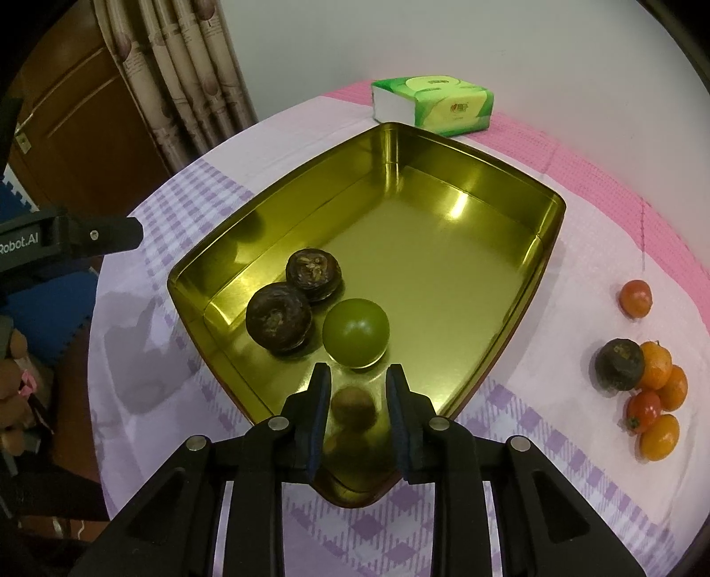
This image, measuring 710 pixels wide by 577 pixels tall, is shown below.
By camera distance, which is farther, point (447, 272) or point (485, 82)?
point (485, 82)

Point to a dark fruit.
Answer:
[619, 363]

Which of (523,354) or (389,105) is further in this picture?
(389,105)

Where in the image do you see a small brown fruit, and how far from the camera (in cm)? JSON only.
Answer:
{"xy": [352, 408], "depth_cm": 14.7}

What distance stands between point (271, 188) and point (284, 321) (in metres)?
0.10

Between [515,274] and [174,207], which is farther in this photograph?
[174,207]

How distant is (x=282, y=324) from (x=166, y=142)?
41.48 inches

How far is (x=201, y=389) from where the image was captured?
0.528ft

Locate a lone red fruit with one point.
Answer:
(636, 298)

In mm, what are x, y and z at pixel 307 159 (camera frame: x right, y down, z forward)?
(-53, -160, 279)

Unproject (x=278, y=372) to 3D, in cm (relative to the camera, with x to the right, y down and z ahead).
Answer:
(-4.8, 4.4, 16.2)

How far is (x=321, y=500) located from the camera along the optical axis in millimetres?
121

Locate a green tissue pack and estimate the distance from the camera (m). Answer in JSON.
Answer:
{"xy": [435, 104], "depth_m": 0.236}

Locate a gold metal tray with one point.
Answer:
(546, 246)

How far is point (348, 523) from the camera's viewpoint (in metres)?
0.11

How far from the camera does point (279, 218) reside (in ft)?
0.66

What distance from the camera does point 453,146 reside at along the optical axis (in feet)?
0.64

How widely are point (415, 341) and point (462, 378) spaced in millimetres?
36

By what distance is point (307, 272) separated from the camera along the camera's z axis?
171mm

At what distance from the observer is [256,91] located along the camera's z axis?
0.77 metres

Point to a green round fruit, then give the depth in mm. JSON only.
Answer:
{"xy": [356, 332], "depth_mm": 134}

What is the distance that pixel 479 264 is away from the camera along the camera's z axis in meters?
0.18

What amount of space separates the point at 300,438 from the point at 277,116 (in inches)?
19.04
